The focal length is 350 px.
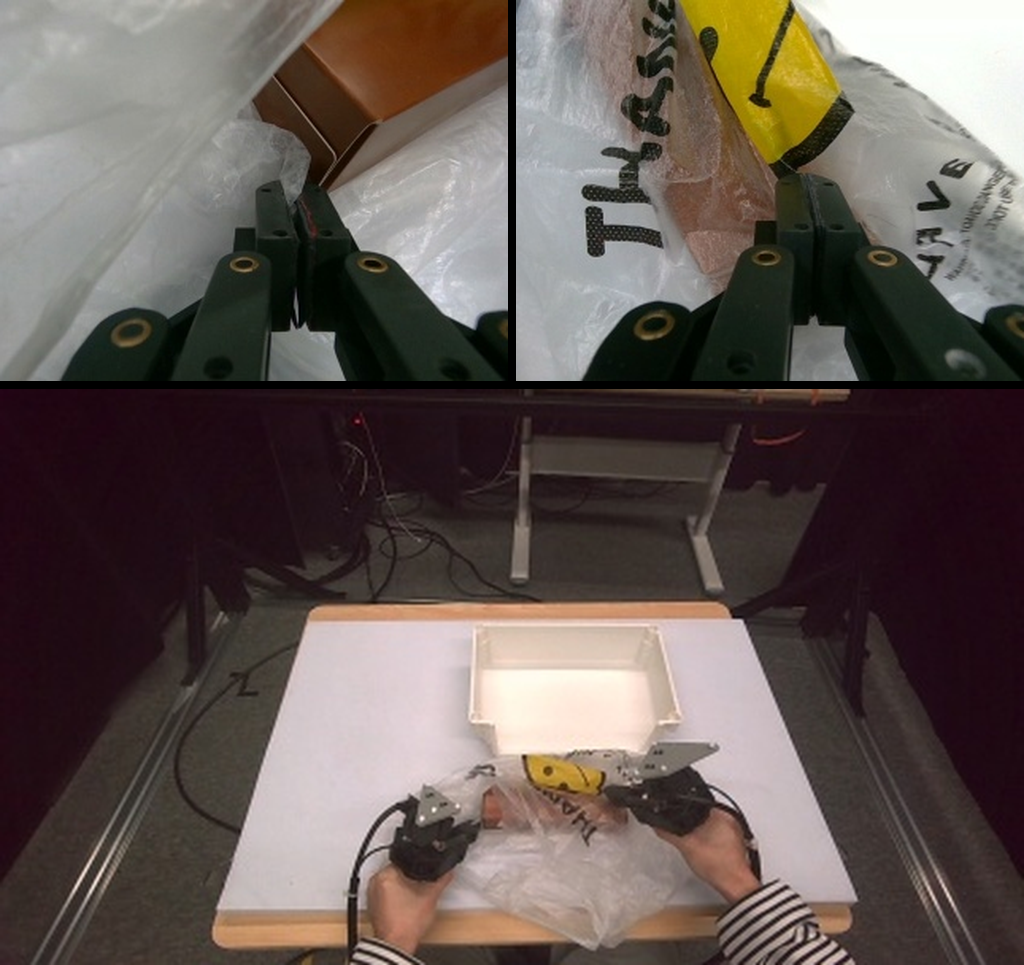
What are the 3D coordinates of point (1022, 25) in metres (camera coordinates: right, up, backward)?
(0.173, 0.112, -0.232)

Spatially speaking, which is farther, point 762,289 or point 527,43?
point 527,43

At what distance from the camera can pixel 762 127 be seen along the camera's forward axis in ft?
0.49

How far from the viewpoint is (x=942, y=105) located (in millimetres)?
199

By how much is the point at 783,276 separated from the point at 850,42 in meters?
0.20

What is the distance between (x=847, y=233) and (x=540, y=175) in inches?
6.35

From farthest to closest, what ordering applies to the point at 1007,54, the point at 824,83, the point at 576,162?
the point at 1007,54
the point at 576,162
the point at 824,83

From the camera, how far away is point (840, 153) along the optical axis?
0.15 m

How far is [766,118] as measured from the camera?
15.0 cm

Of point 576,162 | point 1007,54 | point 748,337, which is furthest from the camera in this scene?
point 1007,54

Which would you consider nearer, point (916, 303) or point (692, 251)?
point (916, 303)

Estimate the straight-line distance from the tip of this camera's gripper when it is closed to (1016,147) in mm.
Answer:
149

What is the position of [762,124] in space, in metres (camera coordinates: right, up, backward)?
(-0.003, 0.029, -0.150)

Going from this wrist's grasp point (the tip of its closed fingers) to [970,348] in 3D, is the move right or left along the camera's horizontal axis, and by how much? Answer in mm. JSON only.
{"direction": "right", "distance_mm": 20}

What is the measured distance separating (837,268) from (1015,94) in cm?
19.3

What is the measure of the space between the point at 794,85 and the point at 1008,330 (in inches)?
4.60

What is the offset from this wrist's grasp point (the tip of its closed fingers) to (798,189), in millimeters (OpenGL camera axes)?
(-1, 9, 3)

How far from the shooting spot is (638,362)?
2.07 inches

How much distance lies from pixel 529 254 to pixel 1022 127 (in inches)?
10.33

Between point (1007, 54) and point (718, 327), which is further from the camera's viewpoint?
point (1007, 54)

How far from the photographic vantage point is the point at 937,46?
0.22 meters

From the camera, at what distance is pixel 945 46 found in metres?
0.22

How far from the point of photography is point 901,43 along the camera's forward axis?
0.728ft

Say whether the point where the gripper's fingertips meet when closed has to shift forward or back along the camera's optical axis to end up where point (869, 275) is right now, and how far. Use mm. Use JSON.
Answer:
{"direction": "back", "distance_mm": 43}

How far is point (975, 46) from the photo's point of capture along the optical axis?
0.22 metres

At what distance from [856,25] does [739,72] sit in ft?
0.39

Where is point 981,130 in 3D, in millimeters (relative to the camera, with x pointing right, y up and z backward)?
(119, 33, -191)
